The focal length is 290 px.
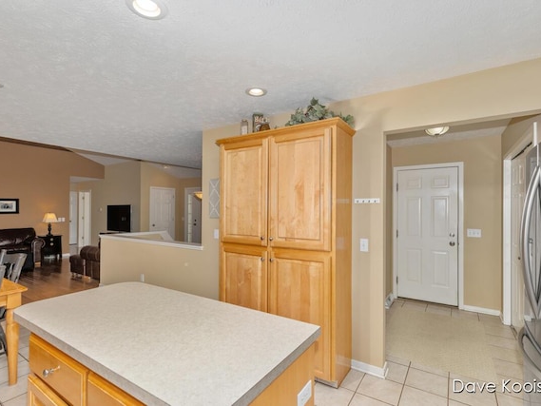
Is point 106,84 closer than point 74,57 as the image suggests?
No

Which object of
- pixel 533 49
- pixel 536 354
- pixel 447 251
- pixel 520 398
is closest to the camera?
pixel 536 354

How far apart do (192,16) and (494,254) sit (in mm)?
4373

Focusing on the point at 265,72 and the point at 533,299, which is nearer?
the point at 533,299

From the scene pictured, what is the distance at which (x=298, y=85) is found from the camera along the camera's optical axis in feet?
7.56

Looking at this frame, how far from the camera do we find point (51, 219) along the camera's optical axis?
7.29 meters

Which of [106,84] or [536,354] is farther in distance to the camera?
[106,84]

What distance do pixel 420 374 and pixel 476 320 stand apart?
171 centimetres

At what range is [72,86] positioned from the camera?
2323mm

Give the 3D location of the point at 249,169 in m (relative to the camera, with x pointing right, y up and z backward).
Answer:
(-0.19, 0.30, -2.59)

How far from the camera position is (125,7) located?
1401mm

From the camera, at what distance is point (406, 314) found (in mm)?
3850

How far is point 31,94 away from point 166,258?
231cm

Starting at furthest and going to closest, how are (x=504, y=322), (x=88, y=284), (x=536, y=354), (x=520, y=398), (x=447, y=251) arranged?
(x=88, y=284)
(x=447, y=251)
(x=504, y=322)
(x=520, y=398)
(x=536, y=354)

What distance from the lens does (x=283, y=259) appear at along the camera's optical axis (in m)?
2.40

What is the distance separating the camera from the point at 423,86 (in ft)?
7.48

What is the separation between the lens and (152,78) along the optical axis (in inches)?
86.3

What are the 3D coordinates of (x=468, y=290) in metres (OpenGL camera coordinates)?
(2.70, -1.19, -3.97)

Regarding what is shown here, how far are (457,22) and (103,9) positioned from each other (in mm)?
1793

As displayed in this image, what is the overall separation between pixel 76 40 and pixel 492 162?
15.1ft

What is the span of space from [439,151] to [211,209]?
3.34 meters

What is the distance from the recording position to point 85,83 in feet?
7.44

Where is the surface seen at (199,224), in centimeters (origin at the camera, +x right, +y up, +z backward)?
(-221, -68, -904)
